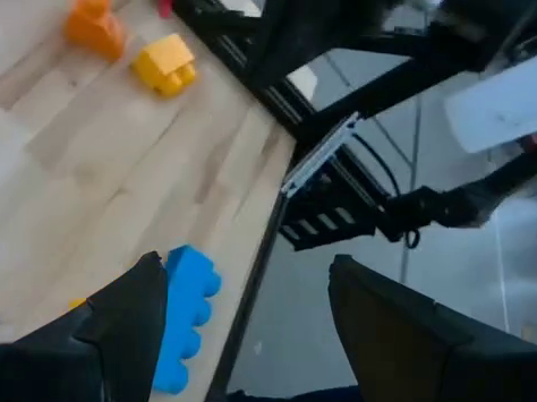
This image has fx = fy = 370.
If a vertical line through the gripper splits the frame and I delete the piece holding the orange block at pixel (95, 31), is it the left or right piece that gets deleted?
left
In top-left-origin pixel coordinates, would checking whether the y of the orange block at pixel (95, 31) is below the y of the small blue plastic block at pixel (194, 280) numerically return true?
yes
